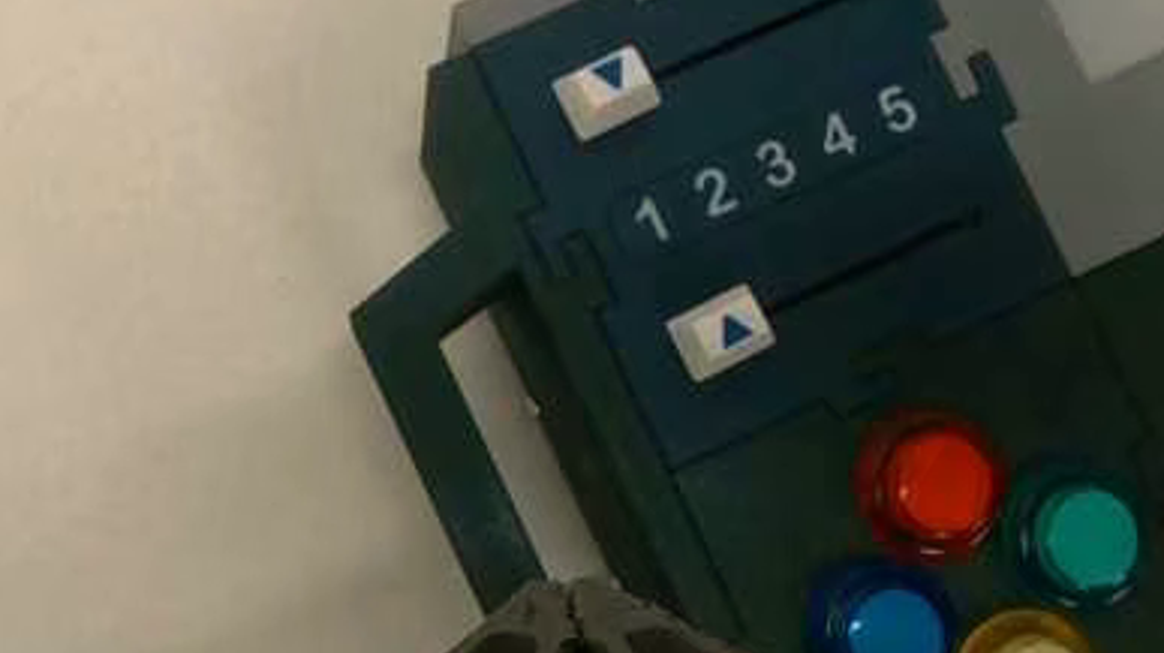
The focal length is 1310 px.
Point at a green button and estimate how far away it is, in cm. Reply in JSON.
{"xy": [1084, 534], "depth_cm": 27.0}
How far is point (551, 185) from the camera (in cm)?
27.6
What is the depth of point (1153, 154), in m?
0.288
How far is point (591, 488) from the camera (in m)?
0.303
